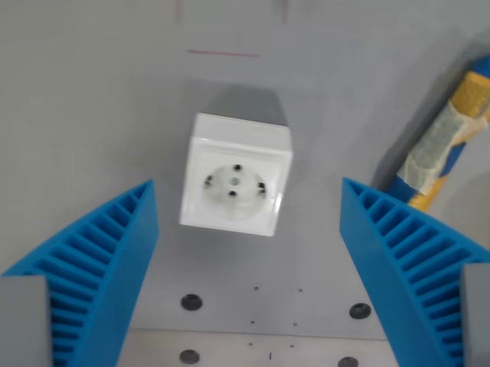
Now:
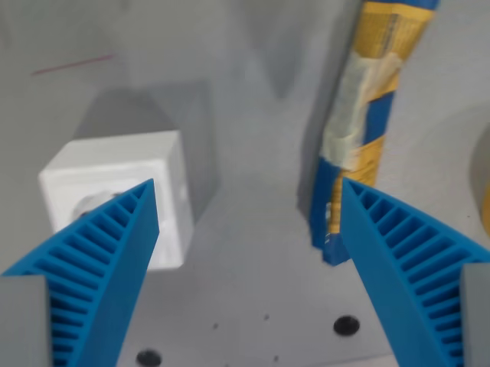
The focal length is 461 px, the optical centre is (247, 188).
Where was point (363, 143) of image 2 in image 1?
[438, 176]
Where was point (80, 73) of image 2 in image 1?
[228, 61]
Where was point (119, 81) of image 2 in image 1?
[257, 76]
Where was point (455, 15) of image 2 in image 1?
out of view
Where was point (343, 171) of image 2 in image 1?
[419, 194]
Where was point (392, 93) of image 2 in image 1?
[465, 142]
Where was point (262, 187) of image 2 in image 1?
[336, 188]
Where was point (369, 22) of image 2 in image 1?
[471, 88]
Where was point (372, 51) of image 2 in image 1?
[471, 111]
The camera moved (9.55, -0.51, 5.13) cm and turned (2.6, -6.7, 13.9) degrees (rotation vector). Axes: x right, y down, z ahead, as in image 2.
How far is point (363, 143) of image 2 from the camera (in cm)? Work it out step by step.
In image 1: (438, 176)
Lens distortion: small
Without the rotation = (438, 176) rotated by (-2.6, 6.7, -13.9) degrees = (497, 142)
Disparity in x = 497 - 363 = 134 px
Pixels from centre = 497 - 247 = 250 px
Depth = (focal length × move right - pixels from centre × move ahead) / disparity = (461 × 9.55 - 250 × 5.13) / 134 = (4402.55 - 1282.5) / 134 = 3120.05 / 134 = 23.3 cm
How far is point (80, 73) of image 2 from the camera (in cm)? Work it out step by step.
In image 1: (228, 61)
Lens distortion: small
Without the rotation = (228, 61) rotated by (-2.6, 6.7, -13.9) degrees = (254, 85)
Disparity in x = 254 - 80 = 174 px
Pixels from centre = 254 - 247 = 7 px
Depth = (focal length × move right - pixels from centre × move ahead) / disparity = (461 × 9.55 - 7 × 5.13) / 174 = (4402.55 - 35.91) / 174 = 4366.64 / 174 = 25.1 cm
